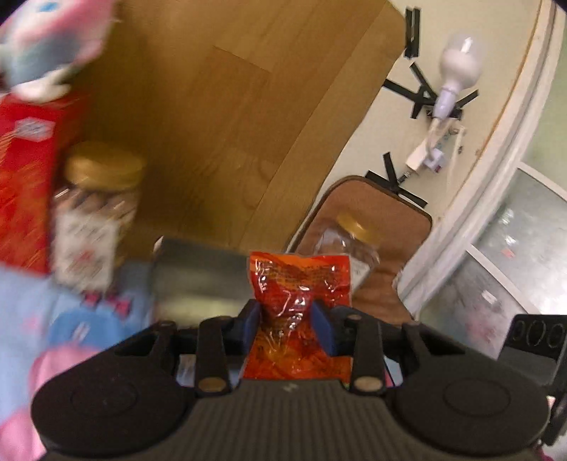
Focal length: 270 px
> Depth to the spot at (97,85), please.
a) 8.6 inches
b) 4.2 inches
a) 8.6 inches
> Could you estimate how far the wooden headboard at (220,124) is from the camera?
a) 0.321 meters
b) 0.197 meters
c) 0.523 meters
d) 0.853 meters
a) 0.321 meters
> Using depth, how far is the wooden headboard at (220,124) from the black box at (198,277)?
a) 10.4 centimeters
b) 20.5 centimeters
b) 20.5 centimeters
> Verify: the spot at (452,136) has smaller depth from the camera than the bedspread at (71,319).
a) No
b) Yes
a) No
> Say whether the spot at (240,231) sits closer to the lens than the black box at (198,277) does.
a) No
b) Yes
a) No
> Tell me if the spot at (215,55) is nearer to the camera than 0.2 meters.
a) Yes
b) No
b) No
